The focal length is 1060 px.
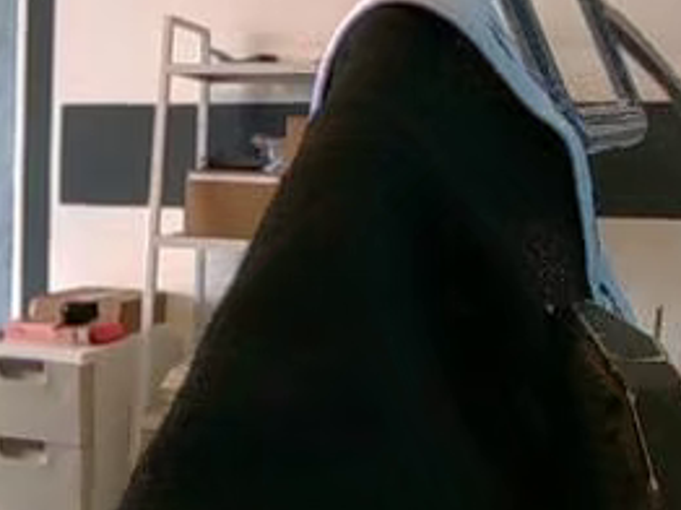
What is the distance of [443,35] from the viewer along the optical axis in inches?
5.22

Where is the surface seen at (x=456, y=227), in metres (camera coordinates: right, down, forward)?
(0.013, -0.003, 0.114)

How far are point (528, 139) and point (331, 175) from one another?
0.031 meters

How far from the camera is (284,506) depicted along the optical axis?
3.07 inches

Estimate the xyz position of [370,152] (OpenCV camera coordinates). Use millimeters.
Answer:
(3, -11, 115)

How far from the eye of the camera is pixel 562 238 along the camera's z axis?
0.414ft

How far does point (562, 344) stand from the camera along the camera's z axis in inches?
4.23

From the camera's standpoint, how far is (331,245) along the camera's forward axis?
0.102 meters

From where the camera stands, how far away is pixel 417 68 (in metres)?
0.127

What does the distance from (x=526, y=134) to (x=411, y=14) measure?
22 millimetres

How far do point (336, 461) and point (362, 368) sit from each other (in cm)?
1.1

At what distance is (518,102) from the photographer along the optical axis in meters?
0.131

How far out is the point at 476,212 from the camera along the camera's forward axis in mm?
118

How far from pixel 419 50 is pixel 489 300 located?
0.037m

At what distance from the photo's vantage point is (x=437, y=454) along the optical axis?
0.300 ft

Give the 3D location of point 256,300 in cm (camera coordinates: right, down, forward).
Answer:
(-0.8, 0.4, 9.7)

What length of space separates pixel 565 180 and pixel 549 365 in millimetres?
33
